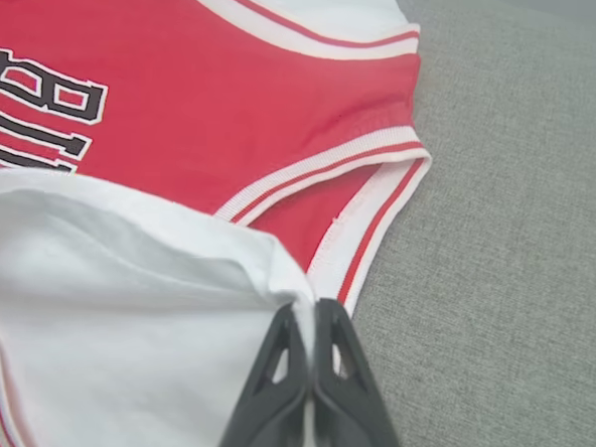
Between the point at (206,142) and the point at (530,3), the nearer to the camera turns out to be the point at (206,142).
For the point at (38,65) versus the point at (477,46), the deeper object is the point at (477,46).
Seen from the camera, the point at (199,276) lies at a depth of 116 mm.
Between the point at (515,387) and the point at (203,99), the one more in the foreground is the point at (515,387).
